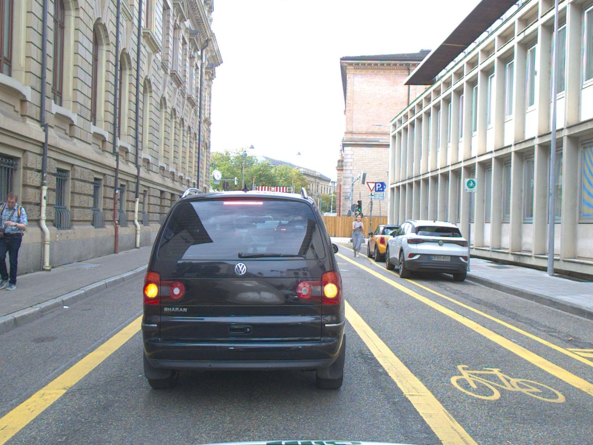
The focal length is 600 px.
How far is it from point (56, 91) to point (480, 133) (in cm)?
1698

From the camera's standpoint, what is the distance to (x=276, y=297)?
4707 millimetres

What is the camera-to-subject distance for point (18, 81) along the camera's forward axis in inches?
548

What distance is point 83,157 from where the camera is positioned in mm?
17843

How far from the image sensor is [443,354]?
282 inches

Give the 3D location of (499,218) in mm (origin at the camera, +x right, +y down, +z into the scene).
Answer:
(7903, -141, 23577)

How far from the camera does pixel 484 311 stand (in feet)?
35.8

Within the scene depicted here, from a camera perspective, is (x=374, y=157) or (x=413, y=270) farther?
(x=374, y=157)

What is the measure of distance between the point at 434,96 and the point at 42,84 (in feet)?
77.0

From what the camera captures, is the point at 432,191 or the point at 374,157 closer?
the point at 432,191

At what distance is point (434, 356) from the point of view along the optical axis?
22.8 feet

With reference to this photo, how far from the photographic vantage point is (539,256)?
1943 centimetres

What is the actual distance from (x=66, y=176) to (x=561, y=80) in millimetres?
15643

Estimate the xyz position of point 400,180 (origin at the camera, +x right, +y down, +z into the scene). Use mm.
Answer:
(7145, -2742, 41432)

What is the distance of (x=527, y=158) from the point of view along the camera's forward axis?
21394 mm

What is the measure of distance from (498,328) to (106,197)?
15.4m

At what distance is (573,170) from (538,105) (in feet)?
9.79

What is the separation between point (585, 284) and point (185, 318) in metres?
12.9

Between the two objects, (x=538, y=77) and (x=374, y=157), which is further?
(x=374, y=157)

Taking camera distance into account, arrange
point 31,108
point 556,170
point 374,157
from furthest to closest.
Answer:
1. point 374,157
2. point 556,170
3. point 31,108

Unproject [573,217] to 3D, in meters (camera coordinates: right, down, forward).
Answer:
(8.11, -0.15, 17.72)

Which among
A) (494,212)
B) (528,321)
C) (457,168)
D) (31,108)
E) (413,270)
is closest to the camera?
(528,321)

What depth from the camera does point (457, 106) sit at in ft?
96.5
